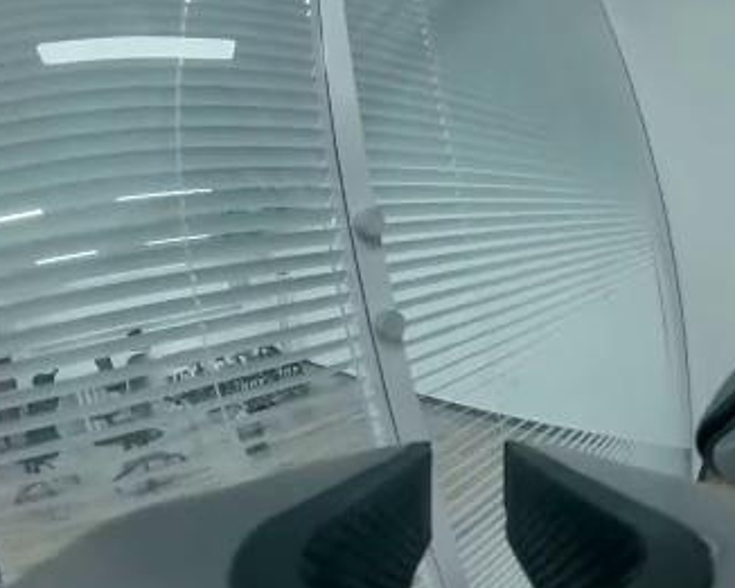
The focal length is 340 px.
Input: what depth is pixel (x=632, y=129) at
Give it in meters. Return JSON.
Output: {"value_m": 0.698}
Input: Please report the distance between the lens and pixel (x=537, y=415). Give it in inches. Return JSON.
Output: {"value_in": 18.8}
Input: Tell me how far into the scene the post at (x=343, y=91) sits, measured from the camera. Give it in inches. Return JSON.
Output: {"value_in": 14.0}
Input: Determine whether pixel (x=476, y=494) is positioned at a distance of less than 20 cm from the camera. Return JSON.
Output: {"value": false}
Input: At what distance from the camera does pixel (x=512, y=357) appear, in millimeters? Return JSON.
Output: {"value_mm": 463}
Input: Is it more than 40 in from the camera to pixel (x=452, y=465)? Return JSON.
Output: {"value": false}
